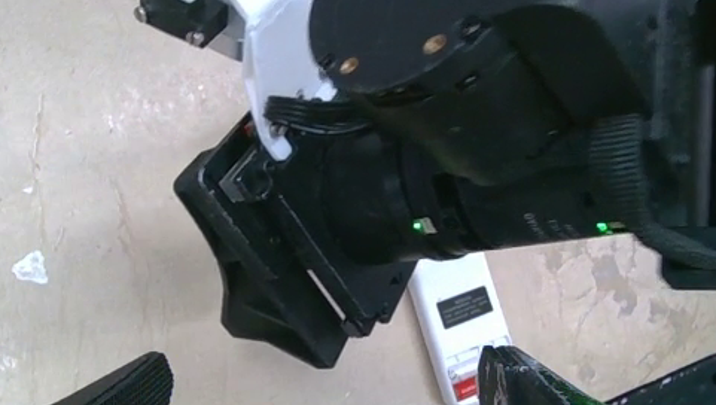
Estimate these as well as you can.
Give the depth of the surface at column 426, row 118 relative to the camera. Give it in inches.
Approximately 5.6 inches
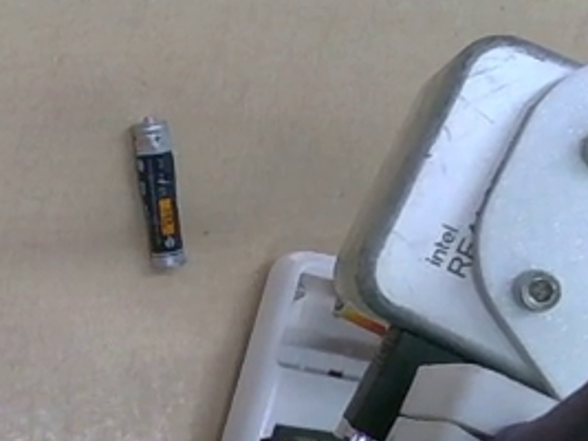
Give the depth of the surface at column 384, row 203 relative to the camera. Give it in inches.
Approximately 5.3 inches
